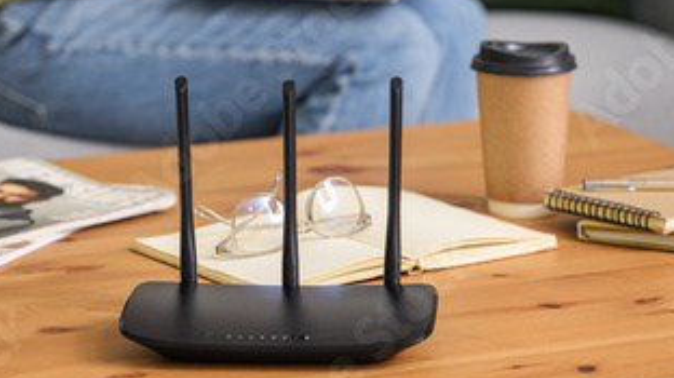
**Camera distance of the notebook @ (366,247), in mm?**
The camera is 1672 millimetres from the notebook @ (366,247).

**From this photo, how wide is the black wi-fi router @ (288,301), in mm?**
Maybe 209 millimetres.

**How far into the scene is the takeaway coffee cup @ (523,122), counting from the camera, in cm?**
Its depth is about 179.9 centimetres.

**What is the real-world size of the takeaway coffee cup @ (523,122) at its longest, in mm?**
Around 144 millimetres, longest side.

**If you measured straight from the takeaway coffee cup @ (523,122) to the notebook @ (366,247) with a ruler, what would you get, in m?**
approx 0.208 metres

